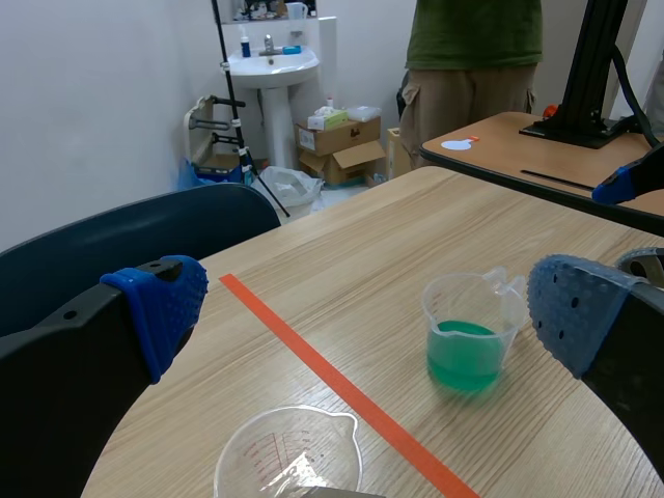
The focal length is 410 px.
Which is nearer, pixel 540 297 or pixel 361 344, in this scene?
pixel 540 297

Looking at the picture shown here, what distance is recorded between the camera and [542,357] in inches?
16.82

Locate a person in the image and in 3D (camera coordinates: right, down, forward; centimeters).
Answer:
(477,62), at (41.4, -56.5, 117.5)

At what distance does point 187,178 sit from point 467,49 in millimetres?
1465

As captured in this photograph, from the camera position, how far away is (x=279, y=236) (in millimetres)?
668

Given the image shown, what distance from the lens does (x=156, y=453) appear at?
0.359 metres

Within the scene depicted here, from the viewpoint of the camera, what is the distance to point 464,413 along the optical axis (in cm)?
37.8

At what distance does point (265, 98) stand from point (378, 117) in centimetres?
73.7

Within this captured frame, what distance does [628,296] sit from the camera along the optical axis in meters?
0.078

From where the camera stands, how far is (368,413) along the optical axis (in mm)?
383

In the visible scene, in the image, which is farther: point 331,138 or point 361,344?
point 331,138

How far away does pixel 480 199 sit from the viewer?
2.440 feet

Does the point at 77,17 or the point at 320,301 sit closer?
the point at 320,301

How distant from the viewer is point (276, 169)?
246.9cm

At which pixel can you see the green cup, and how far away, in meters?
(469,343), 0.353 meters

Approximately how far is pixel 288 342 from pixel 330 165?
2.260 meters

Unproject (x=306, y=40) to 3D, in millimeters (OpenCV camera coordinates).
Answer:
(-185, -1401, 2624)

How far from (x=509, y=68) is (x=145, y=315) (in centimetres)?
136.7

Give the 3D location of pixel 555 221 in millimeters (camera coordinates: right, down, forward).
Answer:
(362, -59, 665)
